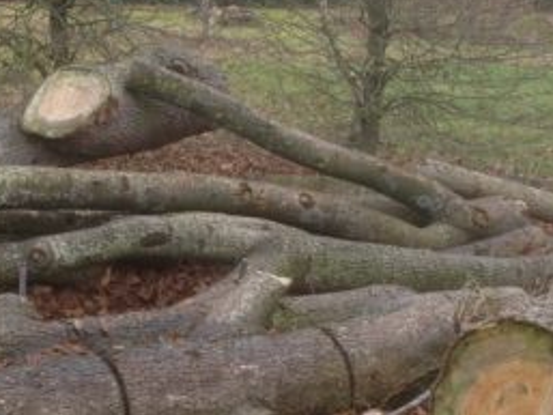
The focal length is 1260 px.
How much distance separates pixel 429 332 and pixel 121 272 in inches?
84.1

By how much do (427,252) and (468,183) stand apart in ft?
7.37

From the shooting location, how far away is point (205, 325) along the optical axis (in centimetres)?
588

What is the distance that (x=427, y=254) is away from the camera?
7.86 meters

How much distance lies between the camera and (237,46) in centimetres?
1970

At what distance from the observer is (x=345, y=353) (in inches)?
228

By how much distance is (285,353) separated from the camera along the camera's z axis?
5.61m

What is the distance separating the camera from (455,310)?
6.22 meters

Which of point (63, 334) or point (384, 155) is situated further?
point (384, 155)

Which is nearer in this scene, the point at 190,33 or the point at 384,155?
the point at 384,155

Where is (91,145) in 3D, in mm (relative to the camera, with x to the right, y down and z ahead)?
(-1187, -400, 8050)

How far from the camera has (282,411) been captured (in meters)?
5.54

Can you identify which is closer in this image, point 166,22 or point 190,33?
point 166,22

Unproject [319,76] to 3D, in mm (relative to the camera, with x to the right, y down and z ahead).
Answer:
(443, -1354, 13008)

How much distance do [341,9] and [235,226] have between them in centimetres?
549

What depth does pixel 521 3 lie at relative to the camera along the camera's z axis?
12217 mm

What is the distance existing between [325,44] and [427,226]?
4.15 m

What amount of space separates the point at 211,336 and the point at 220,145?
8.51 m

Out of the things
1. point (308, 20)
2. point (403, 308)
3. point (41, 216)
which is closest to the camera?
point (403, 308)

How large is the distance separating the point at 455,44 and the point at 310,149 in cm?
368

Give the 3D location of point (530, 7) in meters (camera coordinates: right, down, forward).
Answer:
(2.50, -1.97, 12.46)

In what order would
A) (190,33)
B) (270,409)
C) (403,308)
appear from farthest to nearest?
(190,33) > (403,308) > (270,409)

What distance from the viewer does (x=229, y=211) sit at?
774cm
